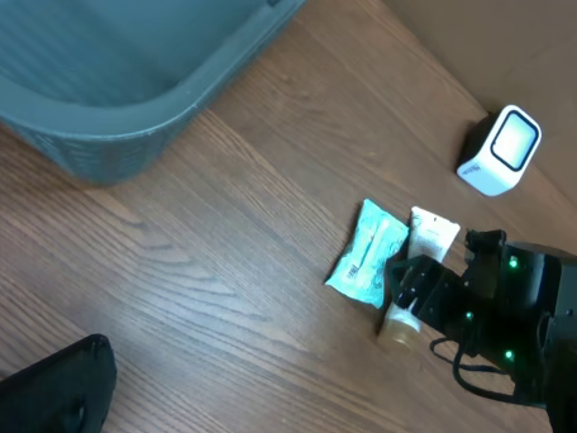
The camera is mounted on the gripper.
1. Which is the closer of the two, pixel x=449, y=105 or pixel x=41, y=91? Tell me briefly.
Pixel x=41, y=91 sits closer.
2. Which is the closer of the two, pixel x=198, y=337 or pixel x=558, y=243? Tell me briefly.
Pixel x=198, y=337 sits closer.
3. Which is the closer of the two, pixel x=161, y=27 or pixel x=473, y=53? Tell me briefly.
Pixel x=161, y=27 sits closer.
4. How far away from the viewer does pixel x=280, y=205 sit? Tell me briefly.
Somewhere near 531 millimeters.
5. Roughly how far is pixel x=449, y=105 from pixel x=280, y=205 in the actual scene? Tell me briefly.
Straight line: 368 millimeters.
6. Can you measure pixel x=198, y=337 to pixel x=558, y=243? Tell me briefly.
I get 658 millimeters.
